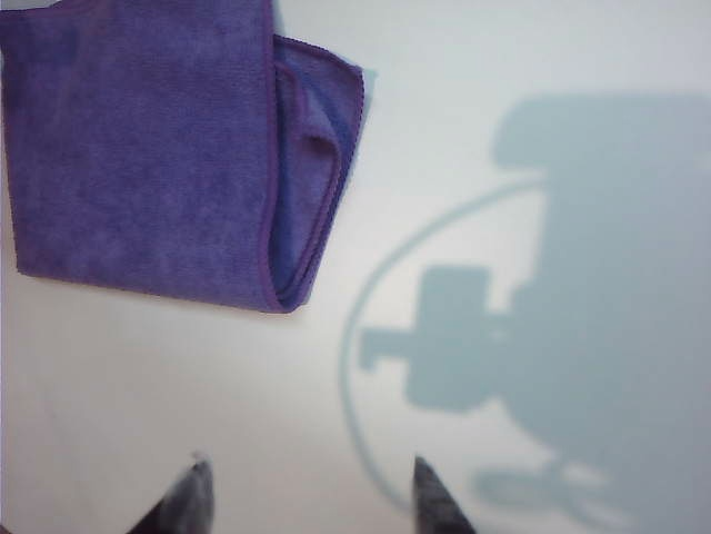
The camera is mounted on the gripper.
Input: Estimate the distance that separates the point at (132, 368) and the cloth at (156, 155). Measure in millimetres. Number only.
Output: 117
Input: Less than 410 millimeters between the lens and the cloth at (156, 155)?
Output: yes
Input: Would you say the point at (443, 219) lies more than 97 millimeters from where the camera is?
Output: yes
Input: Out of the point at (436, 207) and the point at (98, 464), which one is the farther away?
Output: point at (98, 464)
